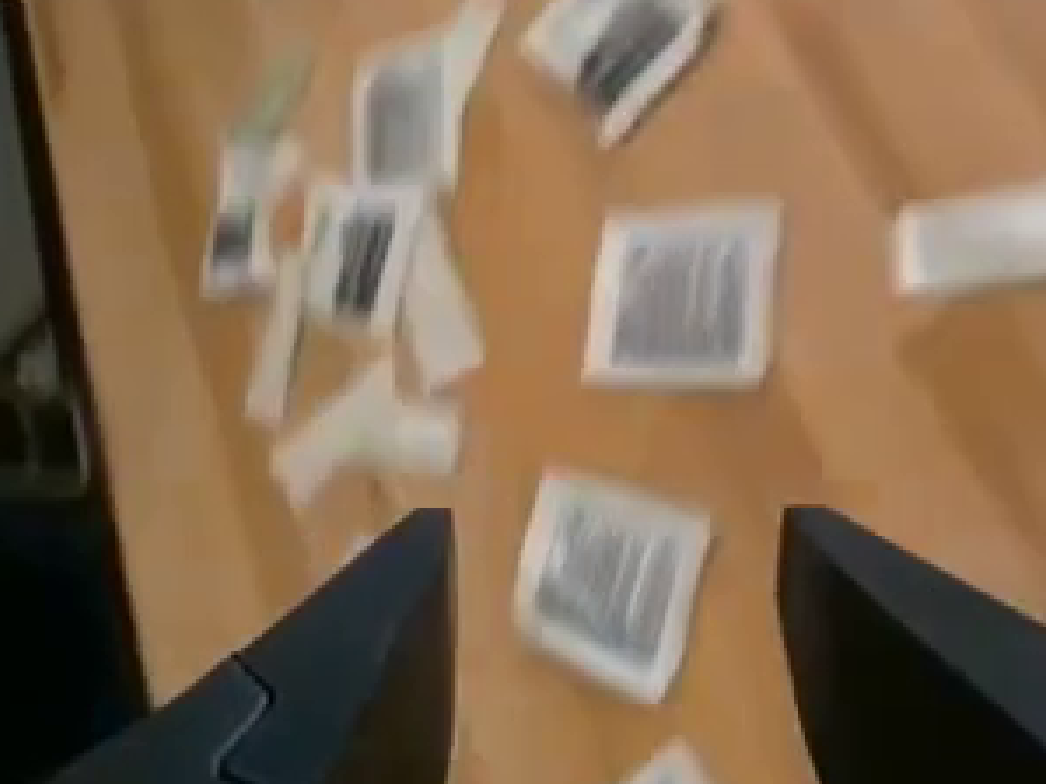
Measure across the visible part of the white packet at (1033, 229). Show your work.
Actual size ≈ 2.2 cm
Endpoints: (1026, 188), (1043, 277)
Apparent size = √((1043 - 1026)² + (277 - 188)²) = 91 px
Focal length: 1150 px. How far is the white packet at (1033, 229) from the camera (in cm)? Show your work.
Distance from the camera = focal length × actual size / apparent size = 1150 × 2.2 / 91 = 27.8 cm
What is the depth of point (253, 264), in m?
0.433
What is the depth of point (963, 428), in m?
0.265
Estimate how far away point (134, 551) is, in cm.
44.9
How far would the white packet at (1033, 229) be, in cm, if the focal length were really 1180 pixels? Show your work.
Distance from the camera = focal length × actual size / apparent size = 1180 × 2.2 / 91 = 28.5 cm
